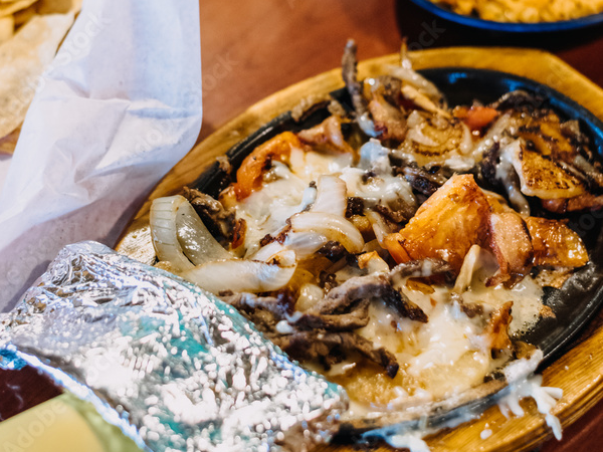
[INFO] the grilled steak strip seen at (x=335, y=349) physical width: 1.3cm.
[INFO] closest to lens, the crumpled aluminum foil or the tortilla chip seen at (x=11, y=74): The crumpled aluminum foil.
